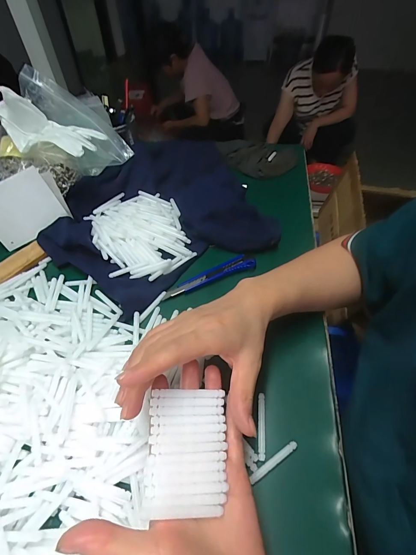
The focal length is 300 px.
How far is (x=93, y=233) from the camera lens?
446 millimetres

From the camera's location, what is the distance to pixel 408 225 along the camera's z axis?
10.12 inches

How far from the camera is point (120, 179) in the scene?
489mm

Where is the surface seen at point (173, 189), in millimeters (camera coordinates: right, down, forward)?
(-58, -146, 499)

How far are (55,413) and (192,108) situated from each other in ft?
4.620

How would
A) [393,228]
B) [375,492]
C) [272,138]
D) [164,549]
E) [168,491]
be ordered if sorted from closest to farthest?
[164,549] < [168,491] < [375,492] < [393,228] < [272,138]

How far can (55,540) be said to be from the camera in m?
0.230

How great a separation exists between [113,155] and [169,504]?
0.450 metres

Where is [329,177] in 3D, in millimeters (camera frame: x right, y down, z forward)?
(568, -468, 1408)

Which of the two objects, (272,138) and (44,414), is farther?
(272,138)

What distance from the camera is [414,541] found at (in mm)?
190

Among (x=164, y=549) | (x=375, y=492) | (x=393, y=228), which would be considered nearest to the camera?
(x=164, y=549)

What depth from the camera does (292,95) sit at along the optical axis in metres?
1.440

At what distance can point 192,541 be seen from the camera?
18.1 cm

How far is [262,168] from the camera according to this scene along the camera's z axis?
0.553 metres

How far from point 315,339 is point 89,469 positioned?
262 mm

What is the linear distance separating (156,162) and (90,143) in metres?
0.112

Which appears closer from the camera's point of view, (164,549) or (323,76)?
(164,549)

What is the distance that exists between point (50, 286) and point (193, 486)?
1.016ft

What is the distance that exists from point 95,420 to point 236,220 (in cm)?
30.3

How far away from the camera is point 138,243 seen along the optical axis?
42.6 cm

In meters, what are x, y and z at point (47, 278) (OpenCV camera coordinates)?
(-0.222, 0.001, 0.416)

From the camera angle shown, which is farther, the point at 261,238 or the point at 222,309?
the point at 261,238
